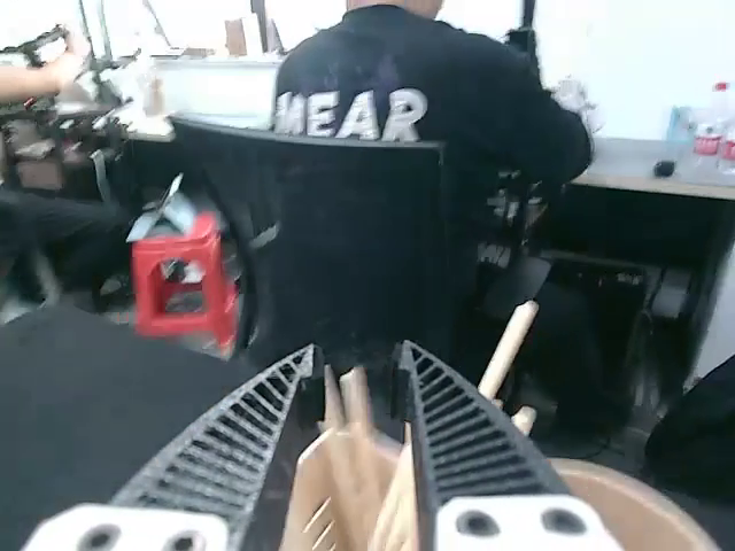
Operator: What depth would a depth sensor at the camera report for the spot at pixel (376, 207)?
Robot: about 673mm
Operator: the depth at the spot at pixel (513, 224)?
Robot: about 1060mm
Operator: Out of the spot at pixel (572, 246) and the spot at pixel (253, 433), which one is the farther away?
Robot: the spot at pixel (572, 246)
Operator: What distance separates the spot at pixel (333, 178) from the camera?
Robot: about 669mm
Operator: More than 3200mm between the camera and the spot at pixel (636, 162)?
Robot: no
